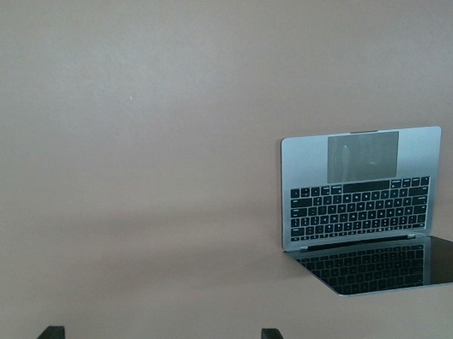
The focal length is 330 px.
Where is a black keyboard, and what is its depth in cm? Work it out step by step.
Location: (335, 210)
Endpoints: (357, 182), (362, 233)
Size in pixels = sqrt((362 - 357)^2 + (233 - 182)^2) = 51 px
True size ≈ 10.1 cm
Distance from the camera = focal length * true size / size in pixels = 330 * 10.1 / 51 = 65.4 cm
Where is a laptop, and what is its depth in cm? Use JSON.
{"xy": [359, 190], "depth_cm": 61.2}
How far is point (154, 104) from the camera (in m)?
0.548
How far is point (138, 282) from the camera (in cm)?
61.5
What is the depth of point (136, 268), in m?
0.608
